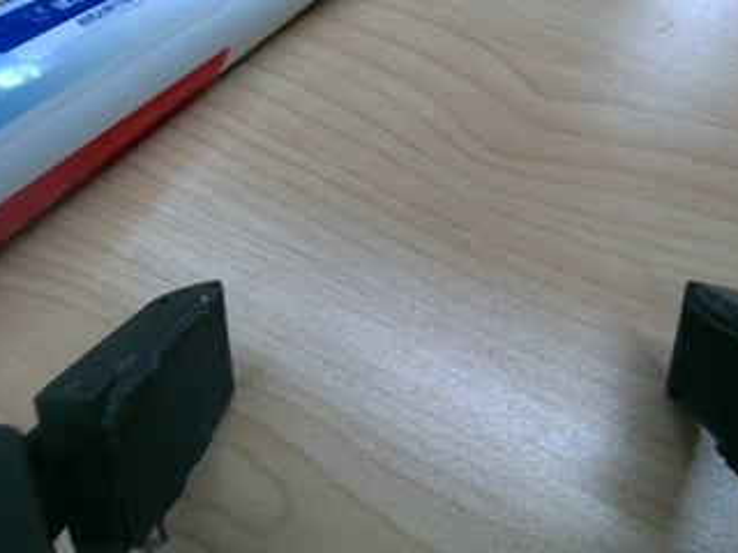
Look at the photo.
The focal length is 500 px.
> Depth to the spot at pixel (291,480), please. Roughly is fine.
4 in
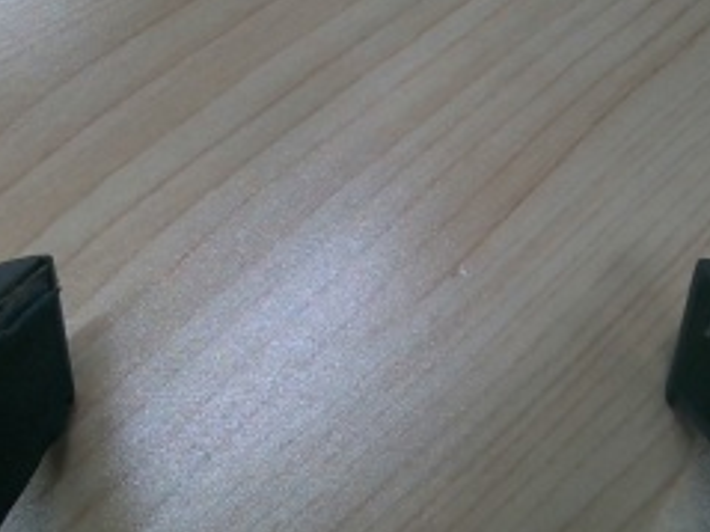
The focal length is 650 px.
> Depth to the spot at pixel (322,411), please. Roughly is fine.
4 in
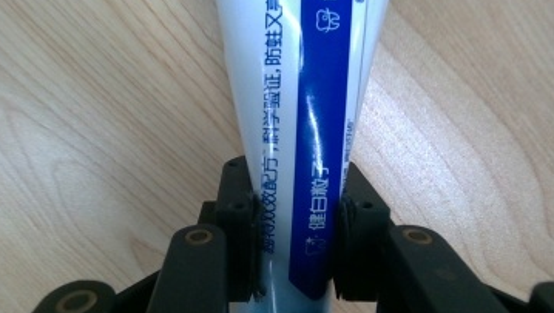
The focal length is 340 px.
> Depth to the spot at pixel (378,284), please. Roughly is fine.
3 in
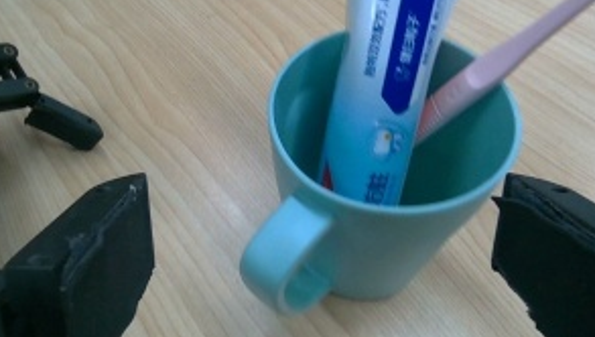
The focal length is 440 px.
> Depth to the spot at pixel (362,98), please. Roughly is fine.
6 in
